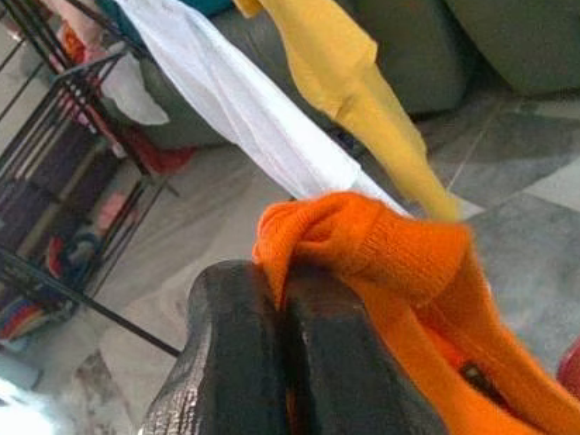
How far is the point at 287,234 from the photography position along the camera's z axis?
9.0 centimetres

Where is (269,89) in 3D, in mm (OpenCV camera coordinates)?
(-26, -150, 682)

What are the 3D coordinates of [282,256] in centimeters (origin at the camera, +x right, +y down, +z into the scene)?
(-0.1, 0.6, 8.8)

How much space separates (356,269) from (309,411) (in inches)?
1.29

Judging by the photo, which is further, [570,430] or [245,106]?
[245,106]

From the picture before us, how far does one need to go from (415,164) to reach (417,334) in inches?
32.12

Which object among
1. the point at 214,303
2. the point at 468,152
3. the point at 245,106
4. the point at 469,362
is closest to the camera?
the point at 214,303

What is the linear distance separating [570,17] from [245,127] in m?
0.543

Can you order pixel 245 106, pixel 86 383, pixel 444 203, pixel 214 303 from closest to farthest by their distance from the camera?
pixel 214 303 < pixel 245 106 < pixel 444 203 < pixel 86 383

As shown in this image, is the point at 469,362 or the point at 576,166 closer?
the point at 469,362

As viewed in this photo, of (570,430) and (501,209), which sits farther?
(501,209)

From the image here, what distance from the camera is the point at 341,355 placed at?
0.222ft

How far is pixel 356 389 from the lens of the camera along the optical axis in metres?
0.064

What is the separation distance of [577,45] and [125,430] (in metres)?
1.151

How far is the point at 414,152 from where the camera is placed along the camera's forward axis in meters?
0.888

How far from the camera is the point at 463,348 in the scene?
0.114 m

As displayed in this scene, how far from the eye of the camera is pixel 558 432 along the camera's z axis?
118 millimetres

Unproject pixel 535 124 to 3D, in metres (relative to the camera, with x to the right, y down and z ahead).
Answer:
(0.448, -0.169, 1.107)

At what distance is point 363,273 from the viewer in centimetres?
9.3

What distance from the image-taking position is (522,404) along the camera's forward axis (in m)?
0.120

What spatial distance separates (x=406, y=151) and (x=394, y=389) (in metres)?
0.835

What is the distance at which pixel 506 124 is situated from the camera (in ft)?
3.764

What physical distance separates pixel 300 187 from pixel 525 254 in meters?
0.451
